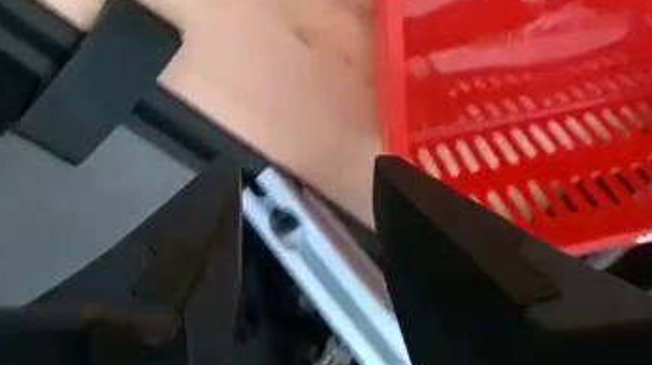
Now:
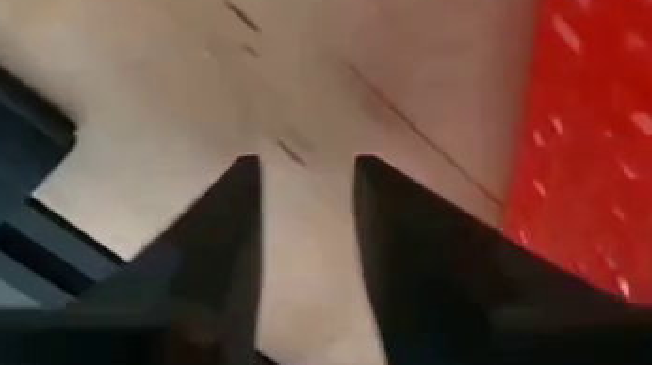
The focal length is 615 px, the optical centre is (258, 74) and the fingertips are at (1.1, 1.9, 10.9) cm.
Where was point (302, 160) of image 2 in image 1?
[310, 43]
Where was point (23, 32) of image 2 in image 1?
out of view
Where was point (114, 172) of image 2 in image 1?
[201, 60]
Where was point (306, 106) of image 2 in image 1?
[308, 9]
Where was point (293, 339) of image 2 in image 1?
[317, 169]
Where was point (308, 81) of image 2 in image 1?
out of view
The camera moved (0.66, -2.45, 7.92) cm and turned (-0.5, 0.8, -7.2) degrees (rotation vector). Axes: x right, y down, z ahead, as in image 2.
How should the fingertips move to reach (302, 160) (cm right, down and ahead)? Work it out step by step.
Match in image 1: (310, 43)
Lens distortion: small
Corrected for the turn = (310, 43) rotated by (0.5, -0.8, 7.2) degrees = (305, 44)
Disparity in y = 44 - 160 = -116 px
Pixels from centre = 44 - 74 = -30 px
Depth = (focal length × move down - pixels from centre × move ahead) / disparity = (615 × (-2.45) - (-30) × 7.92) / (-116) = (-1506.75 - (-237.6)) / (-116) = -1269.15 / (-116) = 10.9 cm
Right of the camera = (x - centre x) × depth / focal length = (302 - 258) × 10.9 / 615 = 0.8 cm
Down from the camera = (y - centre y) × depth / focal length = (160 - 74) × 10.9 / 615 = 1.5 cm
From the fingertips = (right, down, depth) - fingertips = (0.8, 1.5, 10.9) - (1.1, 1.9, 10.9) = (-0.3, -0.4, 0.0) cm
Between the fingers? yes
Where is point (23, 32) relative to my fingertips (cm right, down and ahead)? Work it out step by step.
Match in image 1: out of view, so can't triangulate
Depth ≈ 9.3 cm
Right of the camera = (x - centre x) × depth / focal length = (23 - 258) × 9.3 / 615 = -3.6 cm
Down from the camera = (y - centre y) × depth / focal length = (32 - 74) × 9.3 / 615 = -0.6 cm
From the fingertips = (right, down, depth) - fingertips = (-3.6, -0.6, 9.3) - (1.1, 1.9, 10.9) = (-4.7, -2.5, -1.6) cm
Between the fingers? no
